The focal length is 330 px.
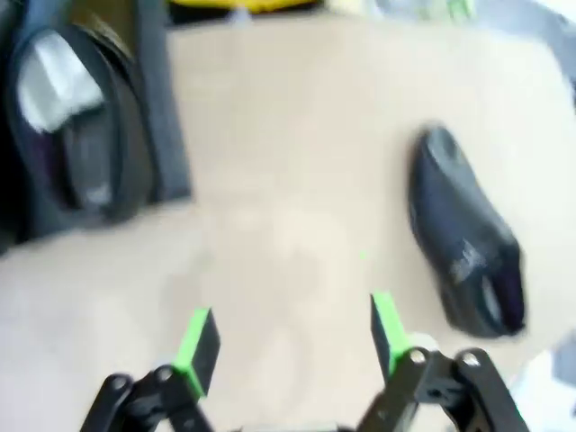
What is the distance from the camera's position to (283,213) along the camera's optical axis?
327 millimetres

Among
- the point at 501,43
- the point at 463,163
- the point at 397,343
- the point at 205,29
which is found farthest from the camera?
the point at 501,43

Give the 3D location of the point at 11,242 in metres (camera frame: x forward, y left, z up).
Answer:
(0.184, 0.214, -0.016)

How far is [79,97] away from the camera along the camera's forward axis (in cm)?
14.3

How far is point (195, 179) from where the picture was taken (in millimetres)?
308

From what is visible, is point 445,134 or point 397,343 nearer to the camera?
point 397,343

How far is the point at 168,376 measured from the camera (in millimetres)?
95

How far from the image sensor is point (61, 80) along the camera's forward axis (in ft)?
0.444

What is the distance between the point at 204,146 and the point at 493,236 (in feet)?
1.000

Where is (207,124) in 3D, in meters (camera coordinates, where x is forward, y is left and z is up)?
(0.313, 0.084, 0.097)

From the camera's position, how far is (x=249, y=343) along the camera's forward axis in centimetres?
31.3

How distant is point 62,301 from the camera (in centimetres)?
26.9

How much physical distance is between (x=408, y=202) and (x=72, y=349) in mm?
404

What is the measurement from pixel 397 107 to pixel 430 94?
0.062 metres

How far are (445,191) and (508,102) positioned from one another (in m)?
0.259

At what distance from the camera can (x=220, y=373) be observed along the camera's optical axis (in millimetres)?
304

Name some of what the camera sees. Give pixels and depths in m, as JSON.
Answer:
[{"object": "black stand", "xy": [169, 118], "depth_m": 0.232}]

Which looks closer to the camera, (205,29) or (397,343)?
(397,343)
